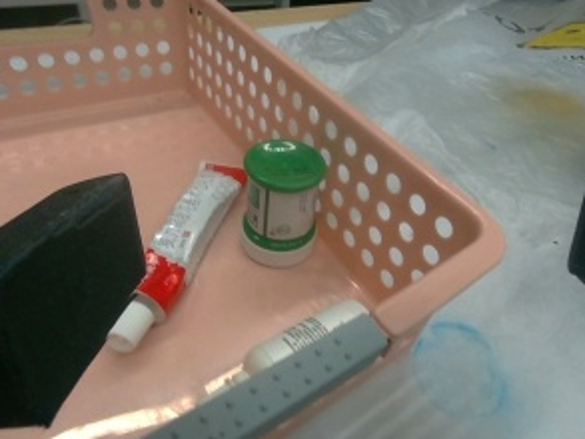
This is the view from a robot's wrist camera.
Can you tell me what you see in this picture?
I see a pink plastic basket with holes in its sides, holding a few small items such as a red and white tube and a round container, with crumpled clear plastic outside it.

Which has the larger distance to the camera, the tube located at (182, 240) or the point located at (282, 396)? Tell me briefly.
It's the tube.

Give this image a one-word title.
Basket

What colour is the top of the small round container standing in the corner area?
The top of the round container is green.

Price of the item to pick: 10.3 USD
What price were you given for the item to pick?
The price given is 10.3 USD.

